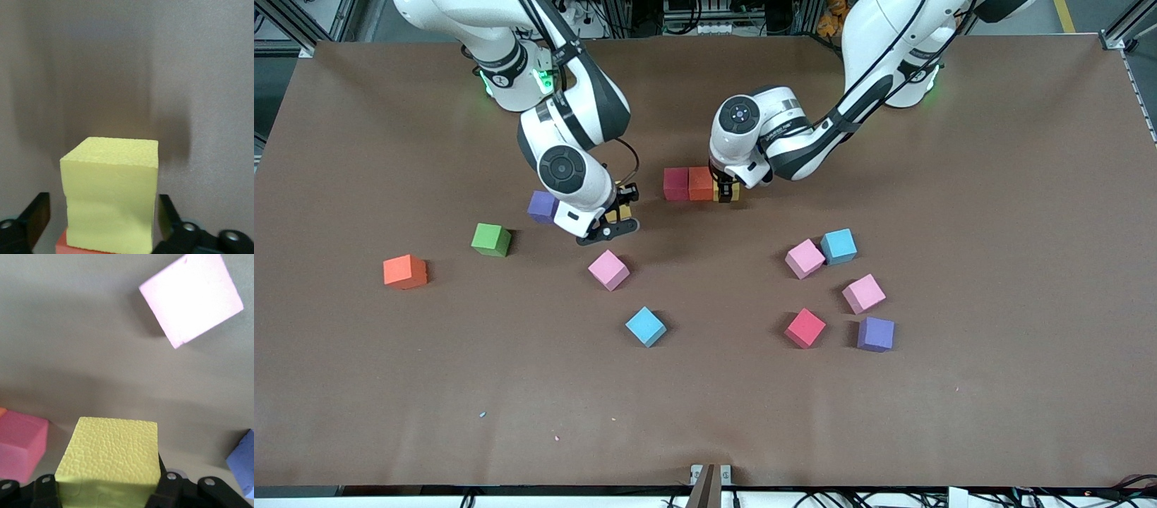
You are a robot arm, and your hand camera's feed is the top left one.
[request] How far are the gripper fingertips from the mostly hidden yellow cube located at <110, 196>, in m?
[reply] About 0.049 m
